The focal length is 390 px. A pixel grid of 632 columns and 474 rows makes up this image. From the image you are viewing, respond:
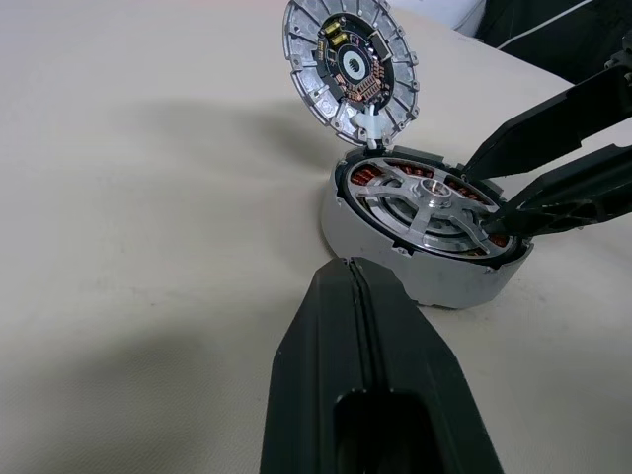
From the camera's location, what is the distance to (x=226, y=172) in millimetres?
198

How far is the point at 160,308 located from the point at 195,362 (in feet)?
0.08

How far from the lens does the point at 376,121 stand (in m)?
0.21

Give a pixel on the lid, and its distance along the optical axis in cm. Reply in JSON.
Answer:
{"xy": [352, 63], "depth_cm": 20.8}

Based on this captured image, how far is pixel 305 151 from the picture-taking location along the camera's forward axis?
9.27 inches

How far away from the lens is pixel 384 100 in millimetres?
219

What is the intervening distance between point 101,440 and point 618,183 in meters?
0.17

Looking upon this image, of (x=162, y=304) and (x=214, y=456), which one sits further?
(x=162, y=304)

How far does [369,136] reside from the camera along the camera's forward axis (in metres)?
0.20

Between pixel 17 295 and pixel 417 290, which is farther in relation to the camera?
pixel 417 290

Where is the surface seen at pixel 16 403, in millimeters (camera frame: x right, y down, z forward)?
(-78, 42, 100)

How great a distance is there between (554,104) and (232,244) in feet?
0.50

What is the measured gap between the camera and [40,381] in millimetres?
105

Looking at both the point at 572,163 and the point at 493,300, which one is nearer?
the point at 572,163

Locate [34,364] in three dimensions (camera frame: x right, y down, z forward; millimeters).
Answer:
(-79, 35, 108)

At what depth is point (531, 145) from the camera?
178 millimetres

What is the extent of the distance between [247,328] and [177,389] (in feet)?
0.10

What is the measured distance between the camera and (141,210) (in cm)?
16.1
